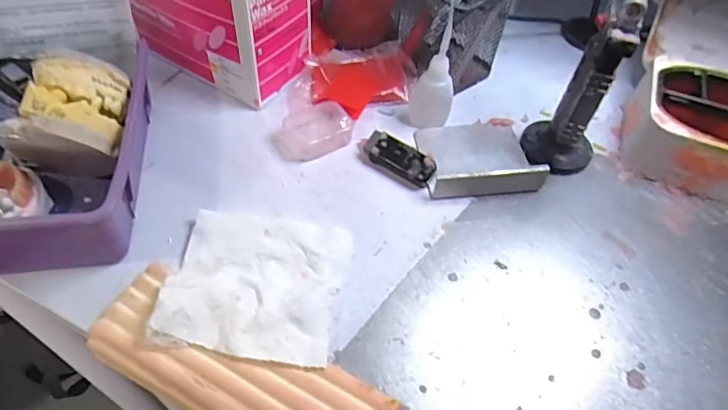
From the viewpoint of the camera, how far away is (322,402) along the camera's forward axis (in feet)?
0.91

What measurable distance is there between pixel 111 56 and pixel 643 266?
44.7 centimetres

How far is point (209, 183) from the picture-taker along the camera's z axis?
1.248ft

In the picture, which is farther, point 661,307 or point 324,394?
point 661,307

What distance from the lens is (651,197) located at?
1.330 ft

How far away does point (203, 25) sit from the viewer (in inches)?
15.56

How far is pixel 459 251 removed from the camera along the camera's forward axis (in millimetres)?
356

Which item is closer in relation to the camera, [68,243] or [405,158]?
[68,243]

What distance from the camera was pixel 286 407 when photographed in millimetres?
276

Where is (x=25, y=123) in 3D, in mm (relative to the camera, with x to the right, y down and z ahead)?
(-215, -52, 308)

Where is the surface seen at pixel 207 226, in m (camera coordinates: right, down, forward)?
(-0.112, 0.016, 0.348)

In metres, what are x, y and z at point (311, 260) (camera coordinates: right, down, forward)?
(-0.037, 0.039, 0.340)

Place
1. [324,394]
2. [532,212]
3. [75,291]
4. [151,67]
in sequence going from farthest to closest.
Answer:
1. [151,67]
2. [532,212]
3. [75,291]
4. [324,394]

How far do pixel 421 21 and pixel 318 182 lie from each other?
0.619 ft

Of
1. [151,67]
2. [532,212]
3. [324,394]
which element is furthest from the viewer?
[151,67]

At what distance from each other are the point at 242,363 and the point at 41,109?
20.5 cm

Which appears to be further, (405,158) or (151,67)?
(151,67)

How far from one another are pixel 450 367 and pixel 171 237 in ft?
0.70

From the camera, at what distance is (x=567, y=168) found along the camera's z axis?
16.20 inches

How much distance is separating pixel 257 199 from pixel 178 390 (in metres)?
0.15

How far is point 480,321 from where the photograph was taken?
1.060 ft

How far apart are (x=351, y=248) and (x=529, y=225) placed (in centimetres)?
14.2

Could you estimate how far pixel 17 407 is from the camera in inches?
40.71
